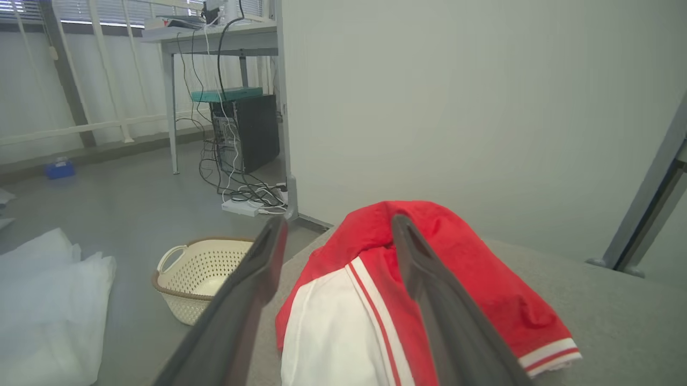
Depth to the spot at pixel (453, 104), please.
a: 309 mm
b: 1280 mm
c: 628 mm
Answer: c
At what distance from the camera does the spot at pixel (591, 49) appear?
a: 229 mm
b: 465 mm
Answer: b
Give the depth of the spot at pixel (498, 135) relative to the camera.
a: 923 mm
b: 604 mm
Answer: b
